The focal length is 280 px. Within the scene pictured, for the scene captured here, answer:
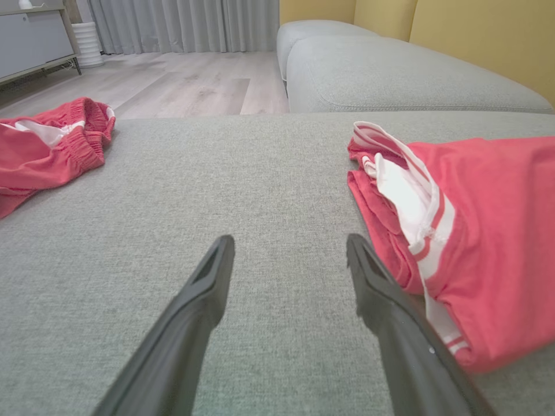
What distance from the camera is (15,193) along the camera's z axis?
230 millimetres

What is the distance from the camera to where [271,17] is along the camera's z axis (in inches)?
125.27

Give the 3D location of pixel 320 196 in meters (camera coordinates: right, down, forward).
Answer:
(0.034, -0.008, 0.217)

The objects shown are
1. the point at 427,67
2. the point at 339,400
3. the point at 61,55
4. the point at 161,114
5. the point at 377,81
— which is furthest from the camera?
the point at 61,55

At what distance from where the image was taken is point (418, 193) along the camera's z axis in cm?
16.1

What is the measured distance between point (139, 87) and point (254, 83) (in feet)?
2.681

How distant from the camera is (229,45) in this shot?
3337 millimetres

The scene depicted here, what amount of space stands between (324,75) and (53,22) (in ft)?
8.252

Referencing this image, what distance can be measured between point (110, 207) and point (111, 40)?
401.3 centimetres

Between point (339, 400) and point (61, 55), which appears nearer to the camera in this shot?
point (339, 400)

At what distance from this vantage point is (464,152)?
196 mm

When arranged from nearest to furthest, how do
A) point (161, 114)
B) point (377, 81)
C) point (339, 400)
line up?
1. point (339, 400)
2. point (377, 81)
3. point (161, 114)

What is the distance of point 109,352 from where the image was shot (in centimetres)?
13.6

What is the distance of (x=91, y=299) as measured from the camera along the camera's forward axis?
15.9 cm

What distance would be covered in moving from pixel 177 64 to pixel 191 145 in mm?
2883

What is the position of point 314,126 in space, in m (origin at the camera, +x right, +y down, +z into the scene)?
(0.045, -0.097, 0.342)

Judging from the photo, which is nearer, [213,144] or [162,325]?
[162,325]

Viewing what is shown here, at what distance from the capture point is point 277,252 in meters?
0.177

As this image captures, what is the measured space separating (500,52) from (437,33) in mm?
439

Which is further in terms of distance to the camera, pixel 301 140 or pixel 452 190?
pixel 301 140

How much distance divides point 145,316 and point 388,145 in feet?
0.649

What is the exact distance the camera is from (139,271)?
17.1 centimetres

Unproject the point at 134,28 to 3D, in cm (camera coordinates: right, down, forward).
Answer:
(-158.7, -200.5, 323.9)
